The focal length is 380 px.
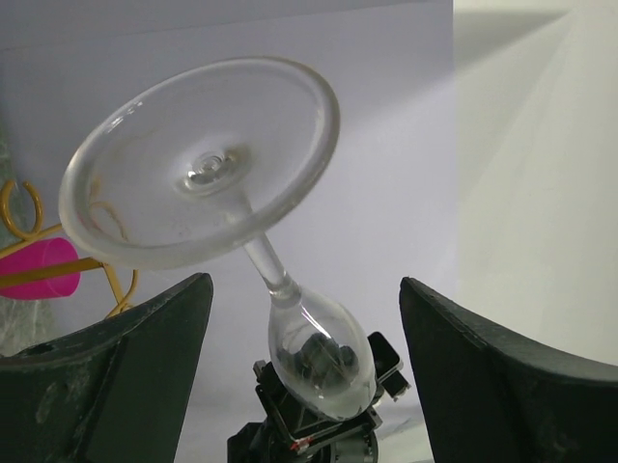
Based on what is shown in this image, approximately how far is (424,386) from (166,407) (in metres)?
0.080

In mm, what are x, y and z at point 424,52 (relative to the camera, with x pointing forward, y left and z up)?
(768, -238, 372)

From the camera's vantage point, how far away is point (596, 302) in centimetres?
98.8

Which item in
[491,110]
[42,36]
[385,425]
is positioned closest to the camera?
[42,36]

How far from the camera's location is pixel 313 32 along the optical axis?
735mm

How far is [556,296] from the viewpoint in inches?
38.28

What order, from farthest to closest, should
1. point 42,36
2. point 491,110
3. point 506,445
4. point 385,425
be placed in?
point 385,425, point 491,110, point 42,36, point 506,445

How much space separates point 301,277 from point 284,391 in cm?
54.2

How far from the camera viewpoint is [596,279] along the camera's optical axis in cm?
97.2

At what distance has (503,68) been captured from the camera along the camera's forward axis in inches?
32.78

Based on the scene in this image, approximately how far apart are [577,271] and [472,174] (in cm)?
40.1

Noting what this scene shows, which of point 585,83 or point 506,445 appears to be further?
point 585,83

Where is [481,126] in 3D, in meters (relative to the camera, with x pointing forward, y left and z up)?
(0.853, -0.394, 0.244)

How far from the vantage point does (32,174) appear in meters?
0.727

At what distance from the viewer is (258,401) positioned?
86.7 cm

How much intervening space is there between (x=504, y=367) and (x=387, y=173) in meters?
0.759

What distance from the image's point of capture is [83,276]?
0.763 m

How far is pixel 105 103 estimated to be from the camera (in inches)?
28.33

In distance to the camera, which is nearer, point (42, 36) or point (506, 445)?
point (506, 445)

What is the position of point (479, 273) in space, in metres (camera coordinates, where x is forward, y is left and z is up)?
(0.928, -0.422, -0.097)

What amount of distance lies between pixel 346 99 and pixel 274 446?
64.1 cm

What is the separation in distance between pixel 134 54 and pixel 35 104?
0.696ft

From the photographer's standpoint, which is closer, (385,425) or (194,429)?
(194,429)
